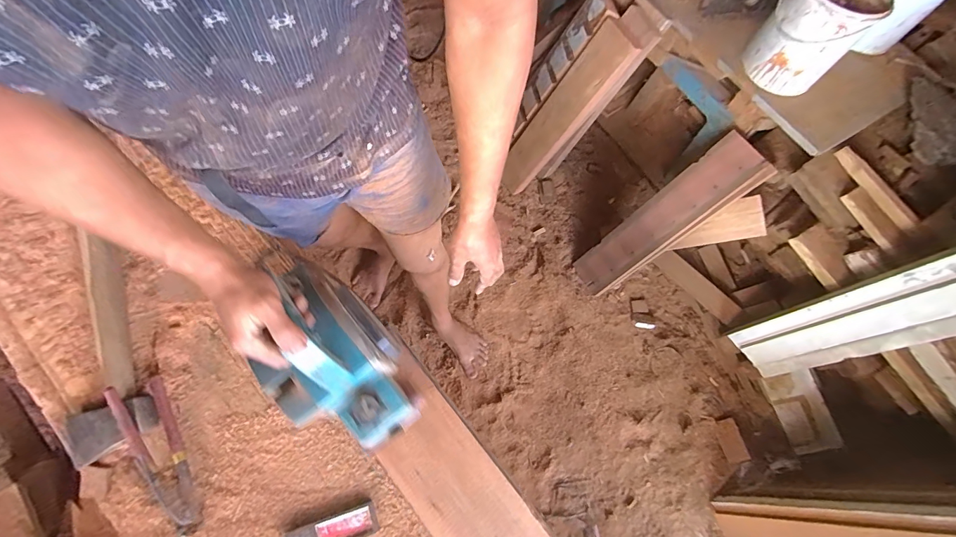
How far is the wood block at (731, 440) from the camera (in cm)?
116.8
